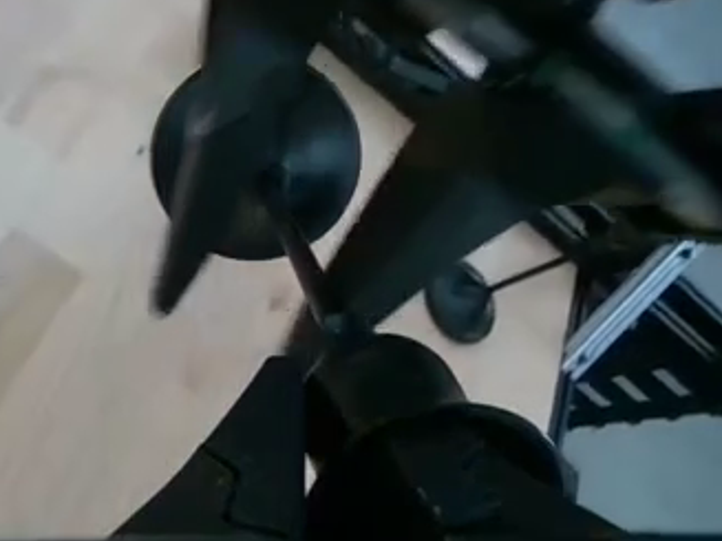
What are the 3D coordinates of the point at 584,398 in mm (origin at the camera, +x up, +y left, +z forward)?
(-146, -250, 873)

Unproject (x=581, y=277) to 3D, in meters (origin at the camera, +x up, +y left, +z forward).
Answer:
(-0.006, -0.203, 0.715)

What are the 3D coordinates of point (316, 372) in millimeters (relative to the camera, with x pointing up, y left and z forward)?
(-14, 6, 99)

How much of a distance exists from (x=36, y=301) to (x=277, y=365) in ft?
1.039

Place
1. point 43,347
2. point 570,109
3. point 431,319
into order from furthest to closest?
point 431,319
point 43,347
point 570,109

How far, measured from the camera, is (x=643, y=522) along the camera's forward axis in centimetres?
223.5

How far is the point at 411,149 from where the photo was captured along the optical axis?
168 mm

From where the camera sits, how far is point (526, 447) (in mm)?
85

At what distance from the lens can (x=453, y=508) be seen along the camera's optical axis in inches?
2.52

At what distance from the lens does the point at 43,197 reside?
1.281 ft

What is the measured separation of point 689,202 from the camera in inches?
6.49

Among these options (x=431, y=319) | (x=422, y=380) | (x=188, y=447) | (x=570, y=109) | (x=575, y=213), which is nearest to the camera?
(x=422, y=380)

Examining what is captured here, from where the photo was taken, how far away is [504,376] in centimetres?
60.1

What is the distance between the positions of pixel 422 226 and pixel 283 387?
6.2 centimetres

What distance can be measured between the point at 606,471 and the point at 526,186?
2234 mm

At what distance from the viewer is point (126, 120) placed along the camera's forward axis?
1.453 feet

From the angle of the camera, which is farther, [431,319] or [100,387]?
[431,319]

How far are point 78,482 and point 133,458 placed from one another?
0.033 metres

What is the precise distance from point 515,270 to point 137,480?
39.1 cm

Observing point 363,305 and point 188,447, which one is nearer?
point 363,305

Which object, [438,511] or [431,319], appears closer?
[438,511]

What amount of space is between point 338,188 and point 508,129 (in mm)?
45

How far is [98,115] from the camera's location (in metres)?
0.430
